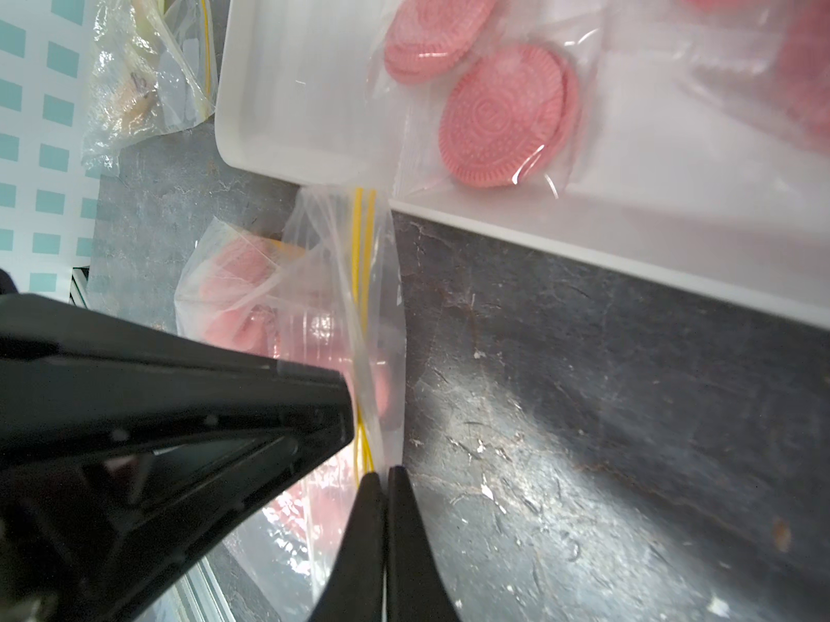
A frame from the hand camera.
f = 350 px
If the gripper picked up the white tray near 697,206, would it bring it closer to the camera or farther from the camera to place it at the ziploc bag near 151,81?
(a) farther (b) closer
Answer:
a
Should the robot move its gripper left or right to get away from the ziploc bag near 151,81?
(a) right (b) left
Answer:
a
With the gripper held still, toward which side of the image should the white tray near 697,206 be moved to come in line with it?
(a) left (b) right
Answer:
a
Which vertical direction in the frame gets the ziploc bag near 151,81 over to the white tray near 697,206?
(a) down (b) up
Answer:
a
